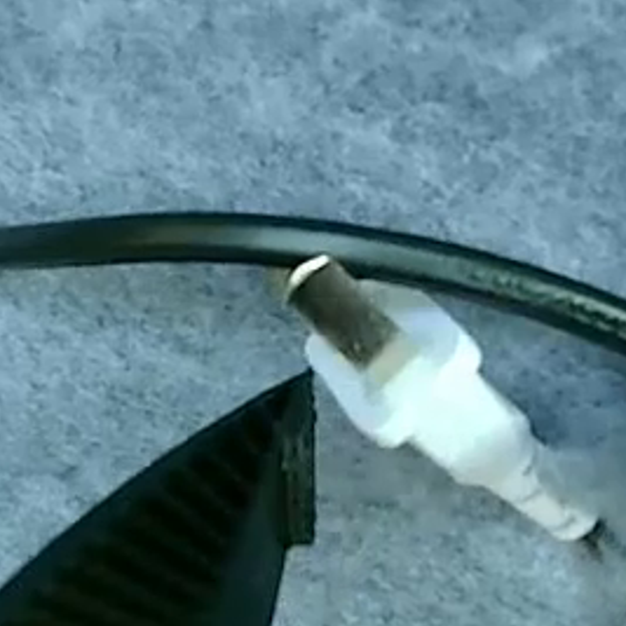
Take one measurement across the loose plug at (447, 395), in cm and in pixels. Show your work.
True size: about 1.4 cm
Edge pixels: (393, 446), (481, 365)
Size in the image = sqrt((481 - 393)^2 + (446 - 365)^2) = 120 px
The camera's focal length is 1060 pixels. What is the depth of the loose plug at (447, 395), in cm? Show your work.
Depth = focal length * true size / size in the image = 1060 * 1.4 / 120 = 12.4 cm
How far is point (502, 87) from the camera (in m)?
0.115
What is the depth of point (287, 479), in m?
0.121
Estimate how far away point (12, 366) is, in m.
0.161
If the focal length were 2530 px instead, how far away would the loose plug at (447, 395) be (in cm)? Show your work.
Depth = focal length * true size / size in the image = 2530 * 1.4 / 120 = 29.5 cm
